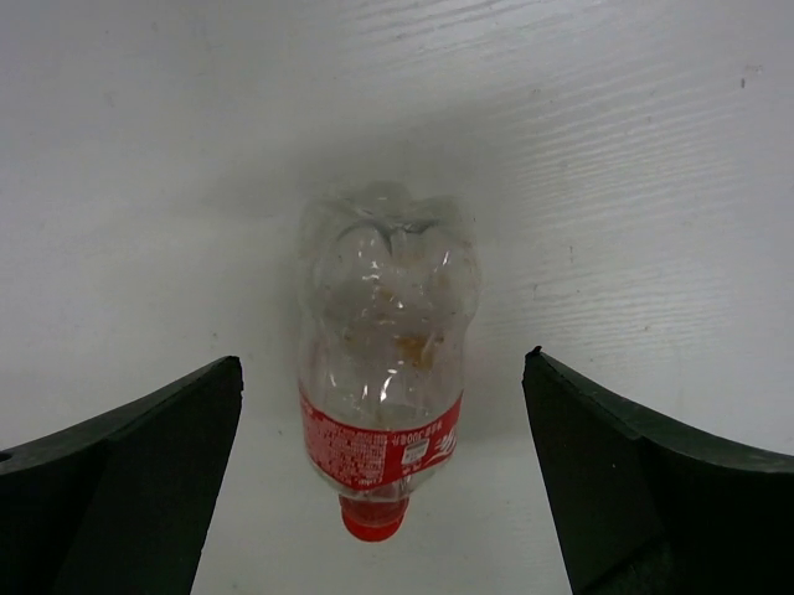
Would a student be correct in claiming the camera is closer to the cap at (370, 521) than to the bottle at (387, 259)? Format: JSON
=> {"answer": "no"}
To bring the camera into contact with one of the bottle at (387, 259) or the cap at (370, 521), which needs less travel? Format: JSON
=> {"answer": "the bottle"}
